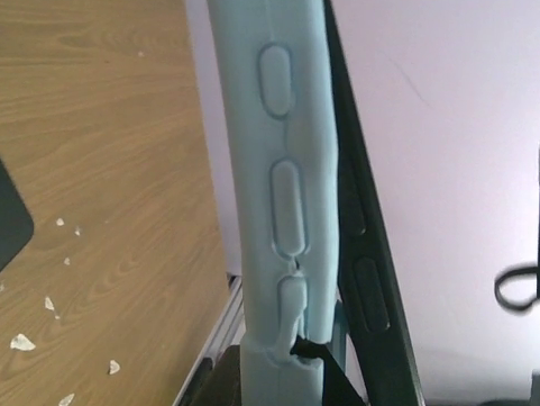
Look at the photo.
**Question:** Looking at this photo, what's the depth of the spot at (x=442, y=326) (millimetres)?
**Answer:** Roughly 766 millimetres.

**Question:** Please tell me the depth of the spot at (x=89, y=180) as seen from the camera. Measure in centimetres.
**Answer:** I'd estimate 37.8 centimetres.

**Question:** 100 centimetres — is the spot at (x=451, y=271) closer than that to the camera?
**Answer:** yes

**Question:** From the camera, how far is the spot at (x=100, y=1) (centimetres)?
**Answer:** About 40.6 centimetres from the camera.

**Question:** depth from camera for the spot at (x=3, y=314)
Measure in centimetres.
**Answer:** Looks like 28.2 centimetres.

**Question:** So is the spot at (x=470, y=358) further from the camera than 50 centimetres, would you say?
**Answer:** yes

